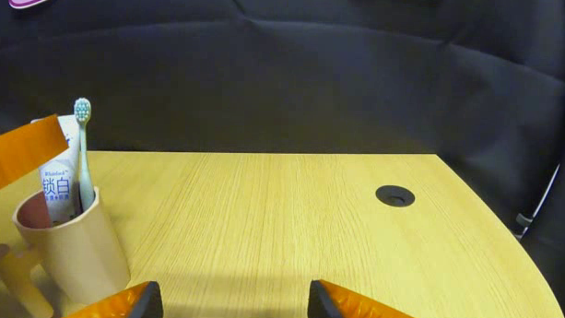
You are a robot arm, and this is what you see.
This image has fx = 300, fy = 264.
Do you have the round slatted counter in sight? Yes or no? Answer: no
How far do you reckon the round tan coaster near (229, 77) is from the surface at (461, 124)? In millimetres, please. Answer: no round tan coaster in view
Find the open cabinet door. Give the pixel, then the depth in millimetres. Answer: open cabinet door not visible
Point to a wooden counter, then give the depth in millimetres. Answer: (285, 230), 331 millimetres
